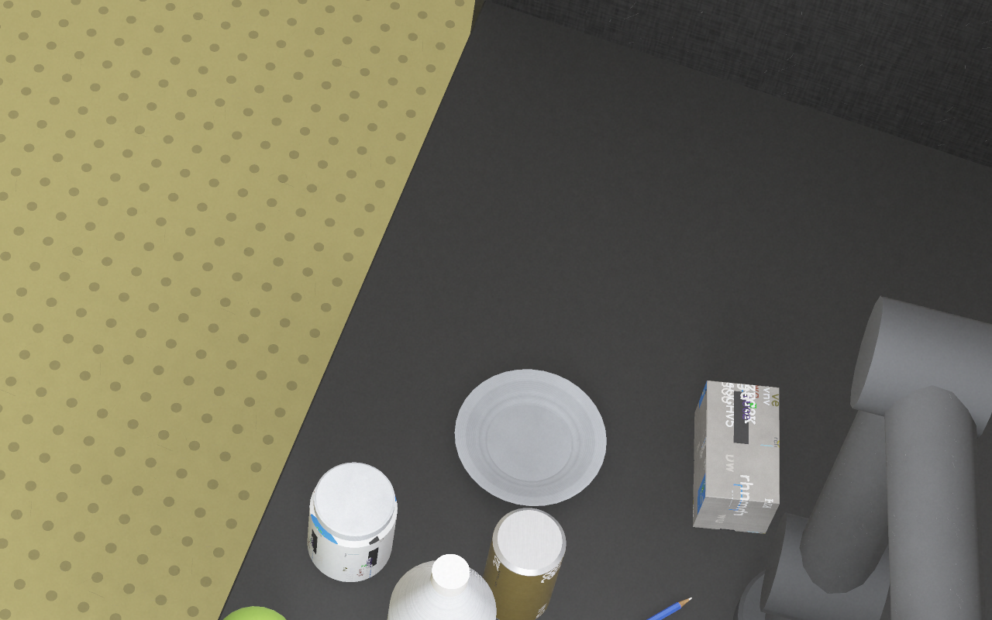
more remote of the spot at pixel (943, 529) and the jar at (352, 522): The jar at (352, 522)
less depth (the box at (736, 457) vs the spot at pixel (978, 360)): The spot at pixel (978, 360)
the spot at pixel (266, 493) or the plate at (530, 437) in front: The plate at (530, 437)
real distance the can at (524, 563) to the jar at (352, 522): 0.16 meters
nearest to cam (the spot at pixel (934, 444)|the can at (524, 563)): The spot at pixel (934, 444)
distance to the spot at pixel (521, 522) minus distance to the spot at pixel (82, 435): -0.81 meters
